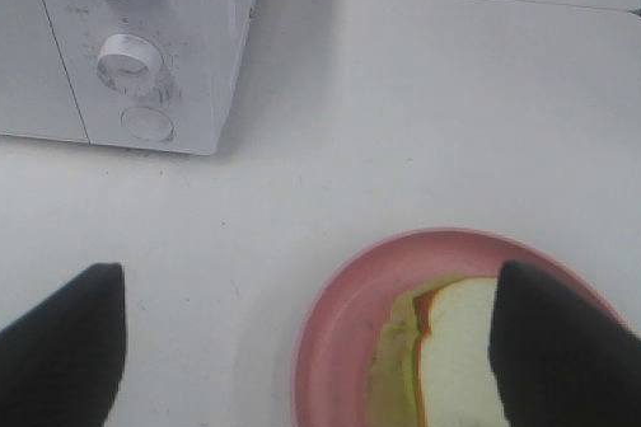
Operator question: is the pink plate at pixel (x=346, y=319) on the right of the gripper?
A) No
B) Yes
B
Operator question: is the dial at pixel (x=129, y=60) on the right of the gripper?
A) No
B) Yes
A
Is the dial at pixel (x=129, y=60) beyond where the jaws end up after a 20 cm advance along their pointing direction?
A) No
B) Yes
B
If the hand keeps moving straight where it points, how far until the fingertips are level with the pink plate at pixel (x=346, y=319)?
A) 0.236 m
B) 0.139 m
A
